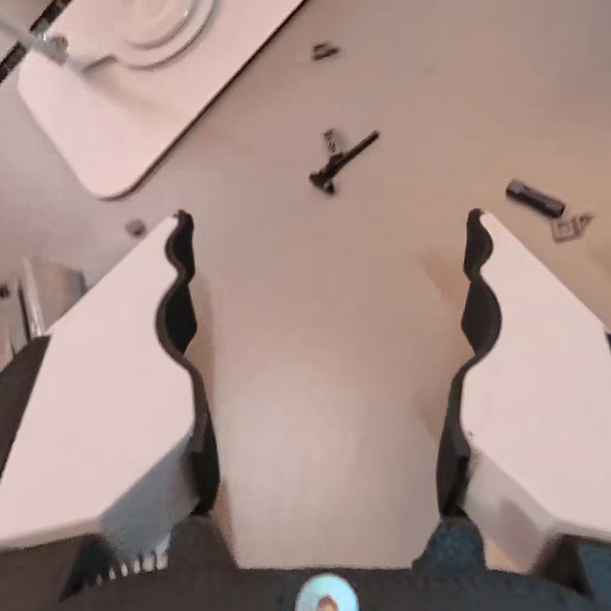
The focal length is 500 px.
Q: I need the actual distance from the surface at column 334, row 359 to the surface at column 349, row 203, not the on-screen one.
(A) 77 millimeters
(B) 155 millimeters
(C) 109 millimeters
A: A
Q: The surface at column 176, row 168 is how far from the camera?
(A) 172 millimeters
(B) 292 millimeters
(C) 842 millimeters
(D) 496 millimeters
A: B
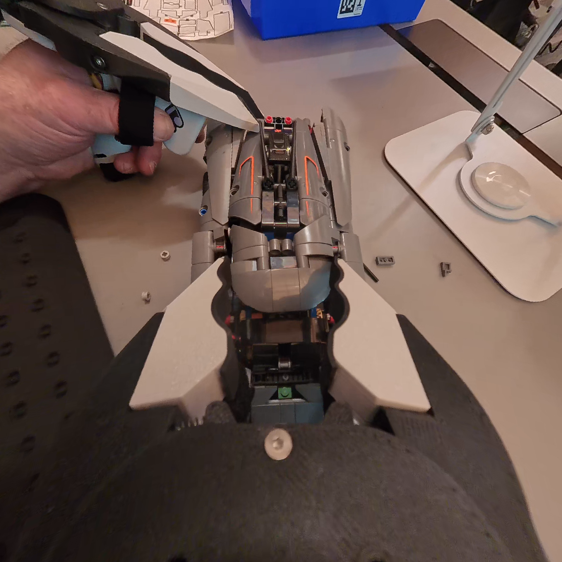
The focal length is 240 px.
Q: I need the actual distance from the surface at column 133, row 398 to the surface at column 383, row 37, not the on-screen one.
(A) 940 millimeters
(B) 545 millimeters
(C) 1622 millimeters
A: B
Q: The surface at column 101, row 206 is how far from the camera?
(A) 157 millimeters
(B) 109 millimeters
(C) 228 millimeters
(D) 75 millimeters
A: C
